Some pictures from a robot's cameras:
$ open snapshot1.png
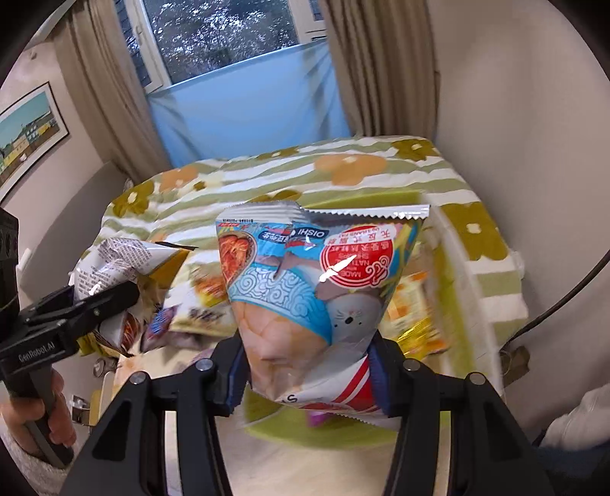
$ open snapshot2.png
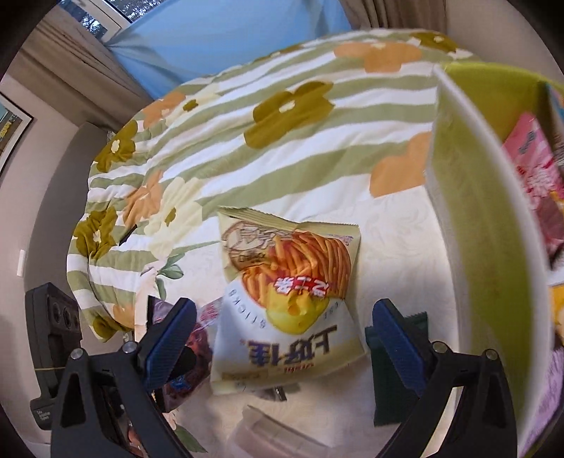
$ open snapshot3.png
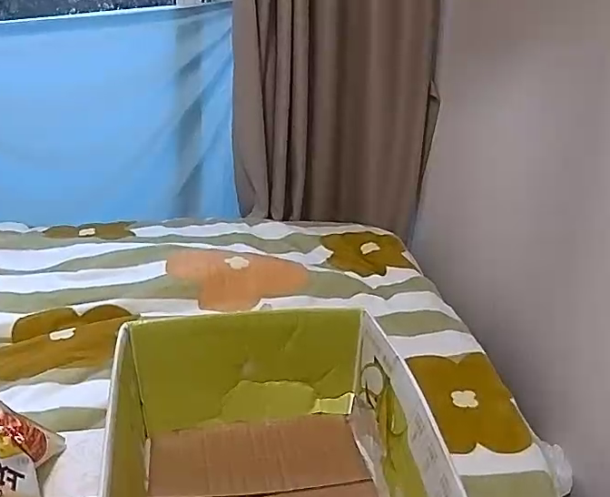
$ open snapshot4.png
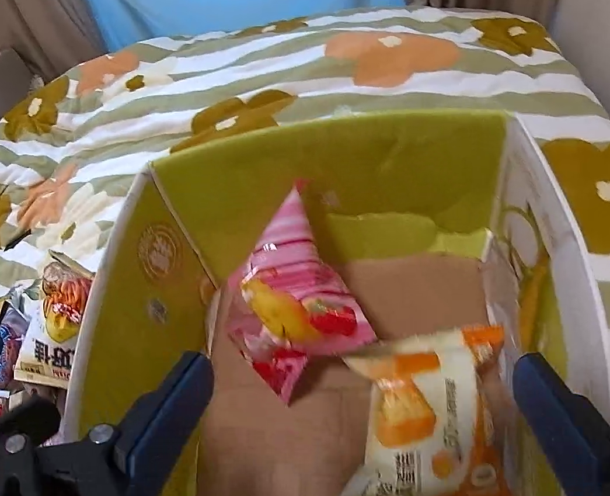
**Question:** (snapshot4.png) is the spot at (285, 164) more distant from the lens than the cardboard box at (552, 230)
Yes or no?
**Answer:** Yes

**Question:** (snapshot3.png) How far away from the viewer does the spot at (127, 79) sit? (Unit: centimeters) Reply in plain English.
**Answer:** 156.4 cm, roughly.

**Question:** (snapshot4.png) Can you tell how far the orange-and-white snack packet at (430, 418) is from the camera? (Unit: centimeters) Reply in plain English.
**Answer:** The depth is 16.5 cm.

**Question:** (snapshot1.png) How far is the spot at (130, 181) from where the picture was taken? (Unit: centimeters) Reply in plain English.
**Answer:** That's 129.2 cm.

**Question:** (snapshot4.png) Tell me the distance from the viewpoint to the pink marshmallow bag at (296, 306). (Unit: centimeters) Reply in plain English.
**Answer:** 18.8 cm.

